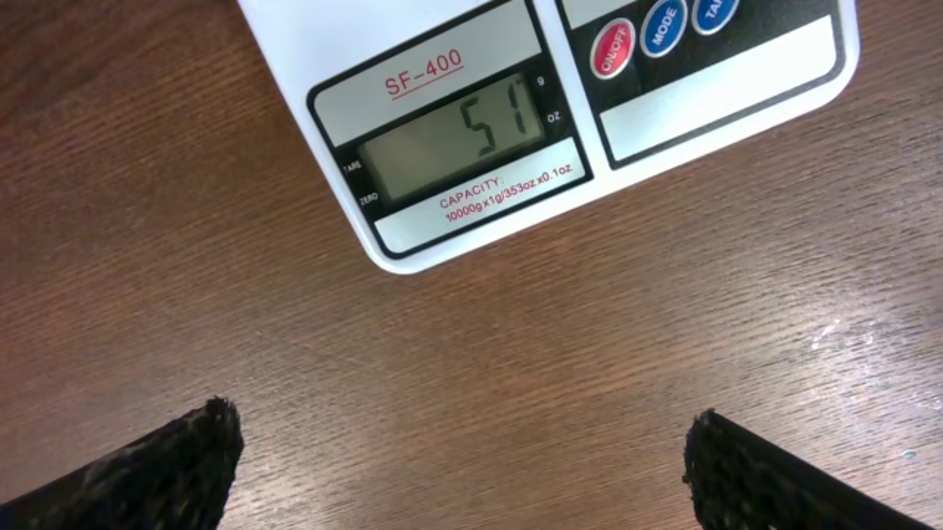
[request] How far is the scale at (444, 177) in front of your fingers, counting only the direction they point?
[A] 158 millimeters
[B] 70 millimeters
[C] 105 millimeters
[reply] B
